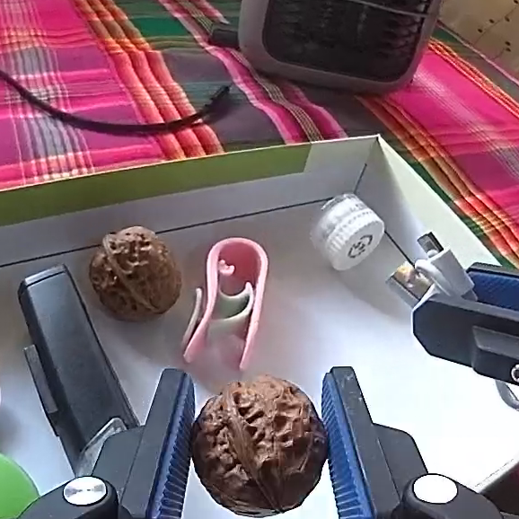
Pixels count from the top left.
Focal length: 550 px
Q: Compared with the walnut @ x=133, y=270, which side is the white cap @ x=347, y=230 on in the image, left or right?
A: Right
Q: Is the width of the walnut small enough for fingers that open to 6 cm?
A: Yes
Q: Looking at the gripper camera image, is the white cap @ x=347, y=230 wider than 4.9 cm?
A: No
